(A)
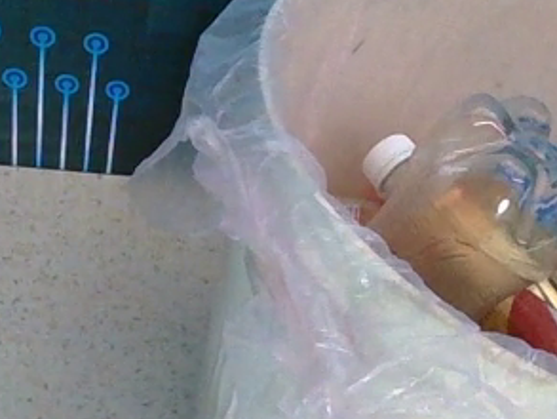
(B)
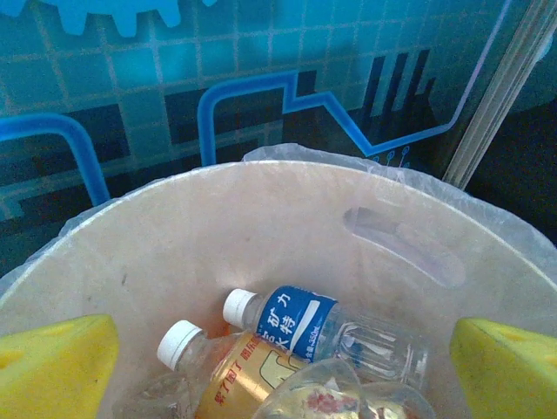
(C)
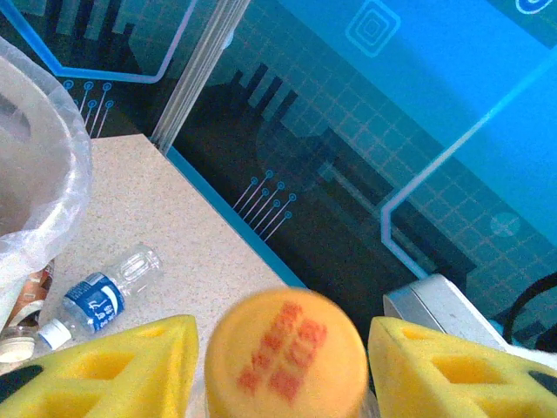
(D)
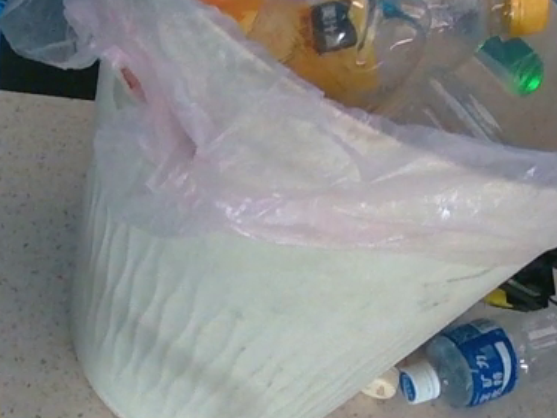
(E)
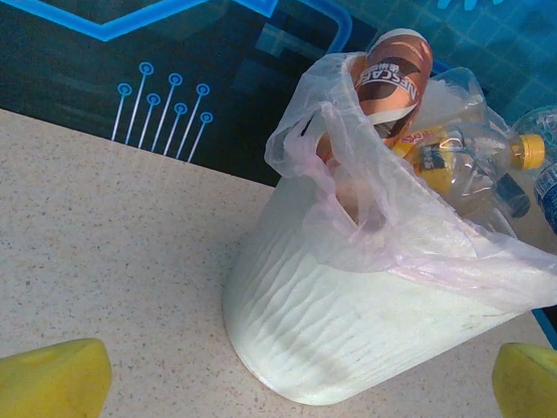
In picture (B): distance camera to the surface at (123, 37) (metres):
0.263
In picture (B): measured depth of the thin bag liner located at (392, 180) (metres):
0.216
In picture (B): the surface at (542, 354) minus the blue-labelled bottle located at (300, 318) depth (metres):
-0.169
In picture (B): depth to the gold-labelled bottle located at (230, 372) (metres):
0.193
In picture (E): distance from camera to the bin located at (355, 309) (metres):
0.291
